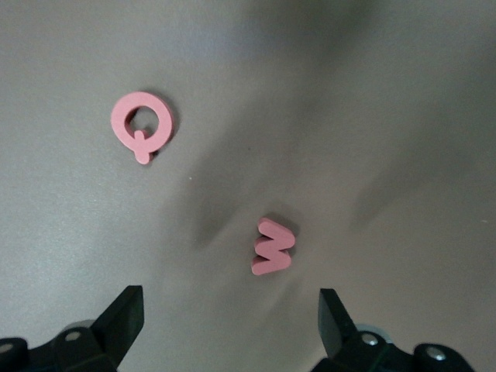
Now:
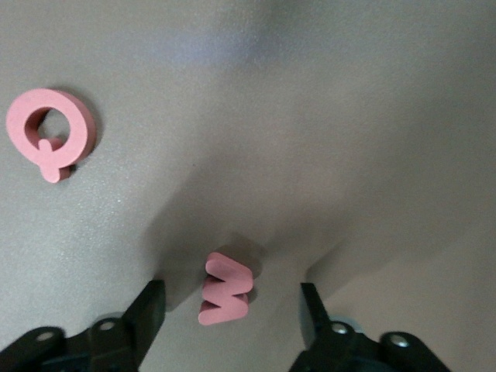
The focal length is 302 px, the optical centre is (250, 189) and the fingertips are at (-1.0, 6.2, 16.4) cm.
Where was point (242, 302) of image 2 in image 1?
[287, 255]
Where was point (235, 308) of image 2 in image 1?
[281, 261]
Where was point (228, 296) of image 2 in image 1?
[276, 251]
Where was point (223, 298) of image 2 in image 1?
[272, 253]
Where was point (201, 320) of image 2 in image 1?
[254, 271]
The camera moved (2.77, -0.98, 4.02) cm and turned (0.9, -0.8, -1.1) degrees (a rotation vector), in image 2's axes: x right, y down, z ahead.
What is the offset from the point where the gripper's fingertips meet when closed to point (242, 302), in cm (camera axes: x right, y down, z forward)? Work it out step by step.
Match in image 1: (287, 255)
Lens distortion: small
Corrected for the turn = (287, 255) rotated by (-0.9, 0.8, 1.1) degrees = (290, 261)
Parallax in x = 290 - 242 = 48 px
Pixels from centre = 290 - 250 = 40 px
Depth = (focal length · move right - pixels from centre · move ahead) / parallax = (302 · 2.77 - 40 · 4.02) / 48 = (836.54 - 160.8) / 48 = 675.74 / 48 = 14.1 cm
Right of the camera = (x - centre x) · depth / focal length = (242 - 250) · 14.1 / 302 = -0.4 cm
Down from the camera = (y - centre y) · depth / focal length = (302 - 189) · 14.1 / 302 = 5.3 cm
Offset = (right, down, depth) - fingertips = (-0.4, 5.3, 14.1) - (-1.0, 6.2, 16.4) = (0.6, -0.9, -2.3) cm
Is that point where the fingertips would close? maybe
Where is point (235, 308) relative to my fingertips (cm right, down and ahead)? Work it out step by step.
Match in image 1: (281, 261)
Lens distortion: small
Corrected for the turn = (281, 261) rotated by (-0.9, 0.8, 1.1) degrees = (284, 267)
Parallax in x = 284 - 235 = 49 px
Pixels from centre = 284 - 250 = 34 px
Depth = (focal length · move right - pixels from centre · move ahead) / parallax = (302 · 2.77 - 34 · 4.02) / 49 = (836.54 - 136.68) / 49 = 699.86 / 49 = 14.3 cm
Right of the camera = (x - centre x) · depth / focal length = (235 - 250) · 14.3 / 302 = -0.7 cm
Down from the camera = (y - centre y) · depth / focal length = (308 - 189) · 14.3 / 302 = 5.6 cm
Offset = (right, down, depth) - fingertips = (-0.7, 5.6, 14.3) - (-1.0, 6.2, 16.4) = (0.3, -0.6, -2.1) cm
Is that point where the fingertips would close? yes
